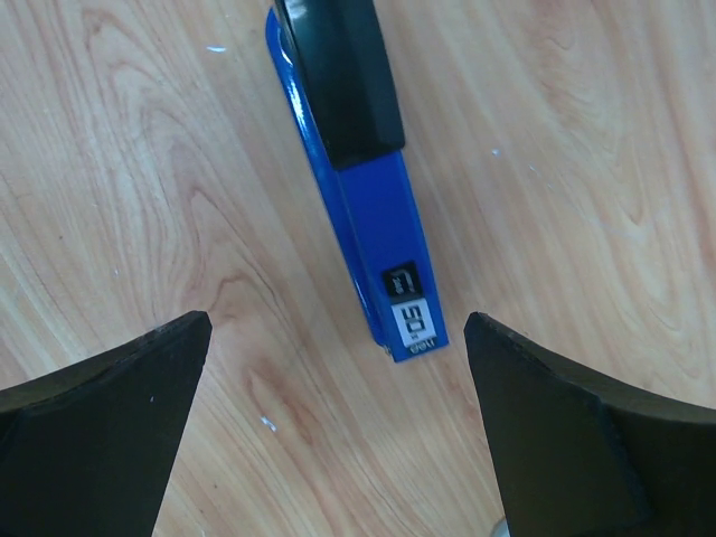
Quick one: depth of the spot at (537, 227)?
20.4 cm
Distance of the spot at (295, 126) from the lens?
18.3 cm
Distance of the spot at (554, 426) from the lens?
8.6 cm
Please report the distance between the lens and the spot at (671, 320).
22.2 cm
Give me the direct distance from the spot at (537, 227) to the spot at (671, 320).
9.2 cm
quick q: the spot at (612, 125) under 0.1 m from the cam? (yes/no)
no
